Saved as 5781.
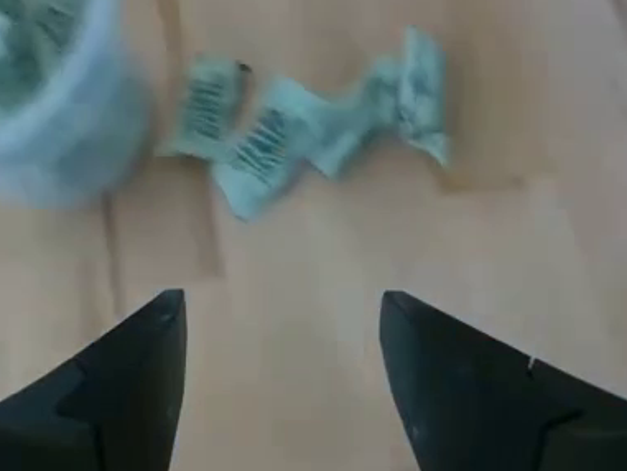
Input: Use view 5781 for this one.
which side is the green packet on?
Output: left
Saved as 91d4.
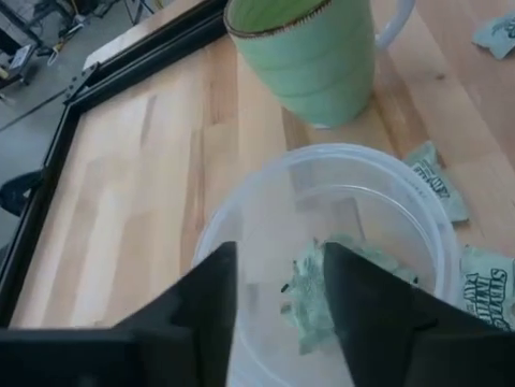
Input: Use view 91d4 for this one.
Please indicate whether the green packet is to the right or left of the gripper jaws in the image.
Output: right
